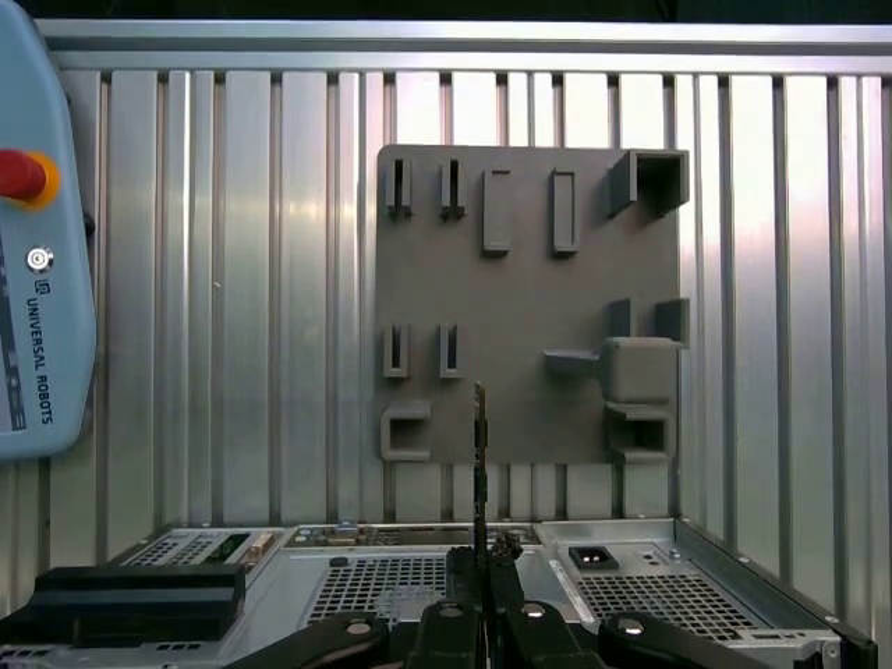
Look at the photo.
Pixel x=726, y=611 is eleven centimetres above the table.
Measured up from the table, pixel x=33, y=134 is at four centimetres.
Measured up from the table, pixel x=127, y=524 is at zero centimetres.
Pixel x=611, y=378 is fourteen centimetres above the table.
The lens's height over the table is thirty-eight centimetres.
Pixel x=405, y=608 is thirteen centimetres above the table.
